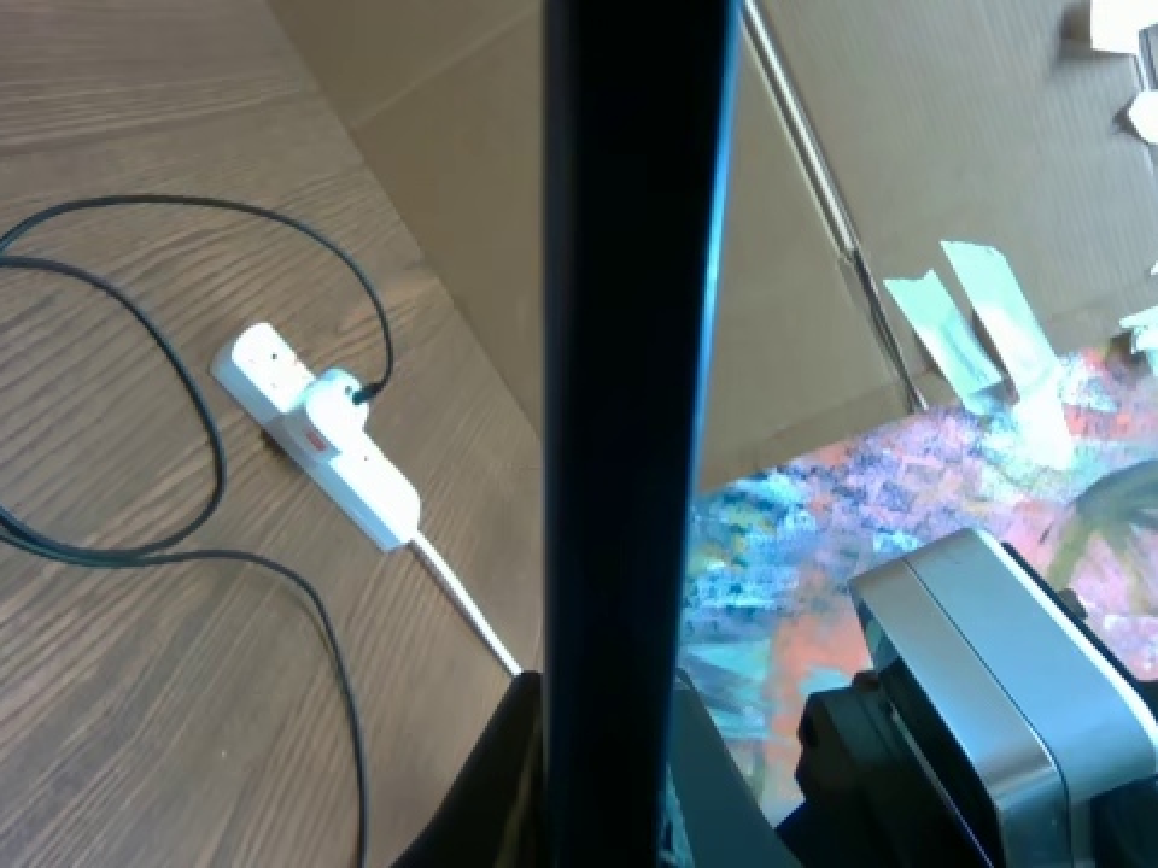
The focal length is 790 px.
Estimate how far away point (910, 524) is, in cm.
104.6
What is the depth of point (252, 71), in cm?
75.3
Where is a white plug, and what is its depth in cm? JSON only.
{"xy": [297, 401], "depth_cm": 56.5}
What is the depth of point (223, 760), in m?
0.441
